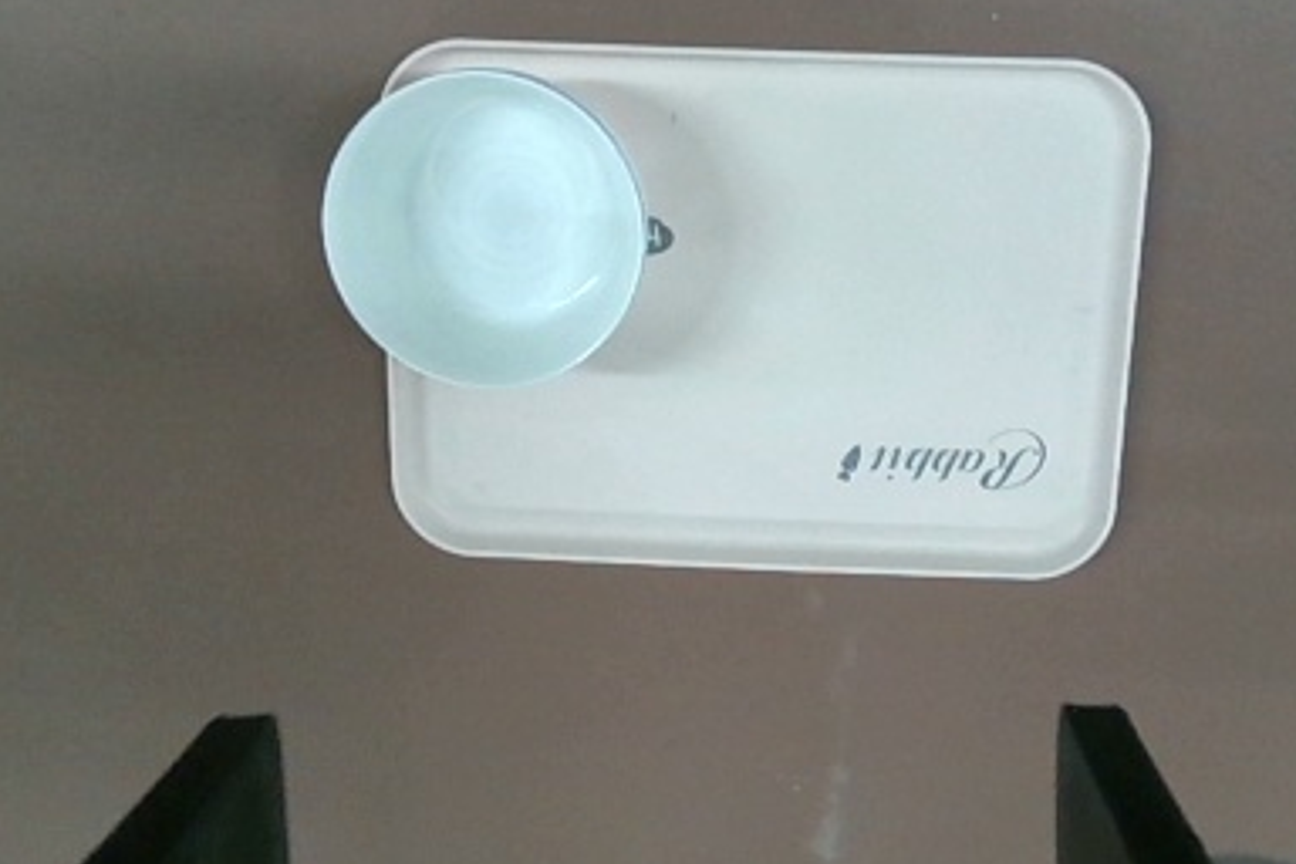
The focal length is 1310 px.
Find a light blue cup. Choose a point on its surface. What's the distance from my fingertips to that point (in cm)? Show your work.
Where the fingertips would meet: at (677, 735), depth ≈ 16.4 cm
Light blue cup: at (491, 234), depth ≈ 52.3 cm
Forward = object depth - fingertip depth = 52.3 - 16.4 = 35.9 cm
Right of the fingertips ≈ -9.7 cm
Down from the fingertips ≈ -6.5 cm
Straight-line distance = √(forward² + right² + down²) = √(35.9² + (-9.7)² + (-6.5)²) = 37.8 cm
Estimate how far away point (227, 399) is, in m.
0.559
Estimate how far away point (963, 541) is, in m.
0.561
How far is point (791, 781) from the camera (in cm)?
59.1
